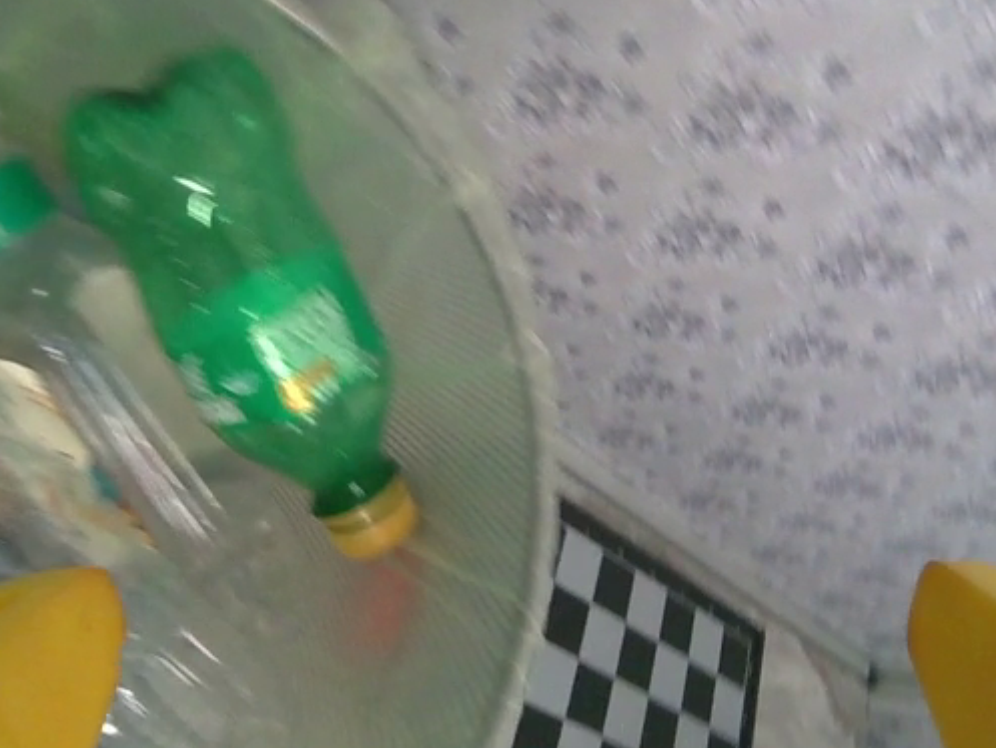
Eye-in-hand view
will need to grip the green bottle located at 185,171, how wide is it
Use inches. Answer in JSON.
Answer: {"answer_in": 2.2}
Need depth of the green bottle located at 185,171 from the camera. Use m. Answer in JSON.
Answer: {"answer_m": 0.208}
